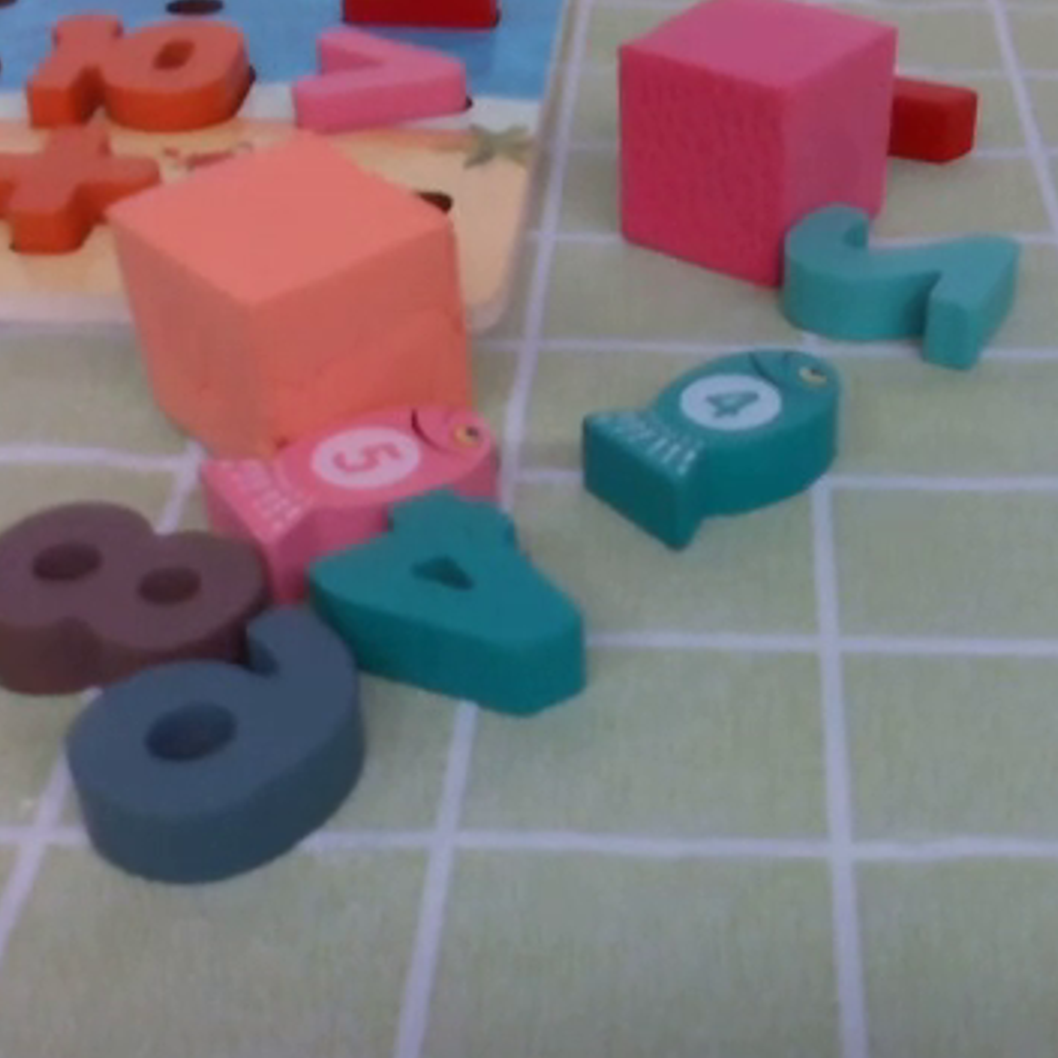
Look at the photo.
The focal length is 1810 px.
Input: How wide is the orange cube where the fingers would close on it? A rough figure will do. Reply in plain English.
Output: Probably around 5 cm.
